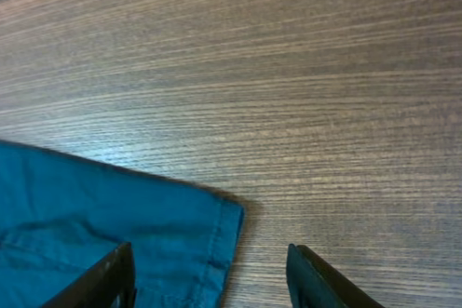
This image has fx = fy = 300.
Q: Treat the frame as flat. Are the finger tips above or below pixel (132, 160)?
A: below
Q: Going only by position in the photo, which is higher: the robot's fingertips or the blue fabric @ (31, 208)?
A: the blue fabric @ (31, 208)
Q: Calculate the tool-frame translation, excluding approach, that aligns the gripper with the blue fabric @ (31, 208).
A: 13.2 centimetres to the left, 5.6 centimetres down
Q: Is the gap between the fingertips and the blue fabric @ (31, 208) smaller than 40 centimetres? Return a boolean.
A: true
